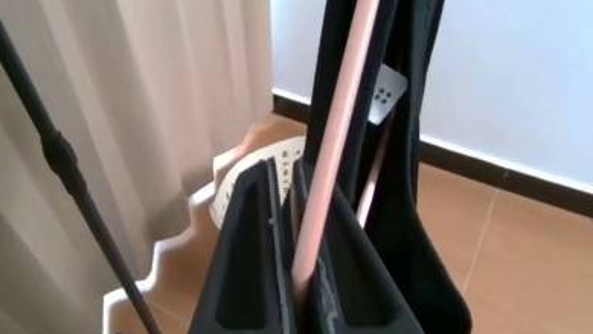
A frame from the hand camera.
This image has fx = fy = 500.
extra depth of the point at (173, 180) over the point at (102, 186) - 28 cm.
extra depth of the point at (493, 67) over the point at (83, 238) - 25 cm.
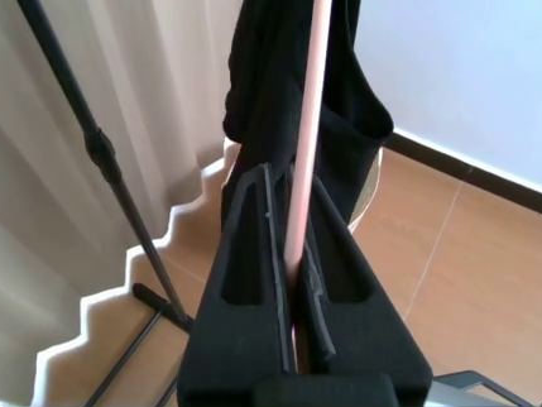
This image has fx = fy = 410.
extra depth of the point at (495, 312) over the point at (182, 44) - 29 cm.
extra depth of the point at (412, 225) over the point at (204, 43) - 37 cm.
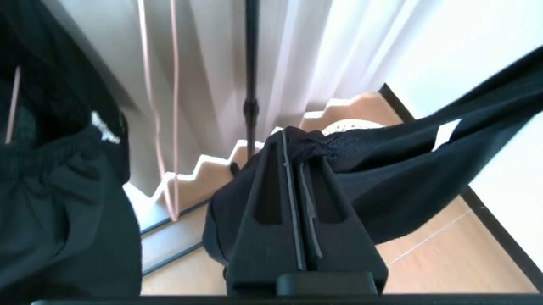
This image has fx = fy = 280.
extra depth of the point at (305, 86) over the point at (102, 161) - 67 cm.
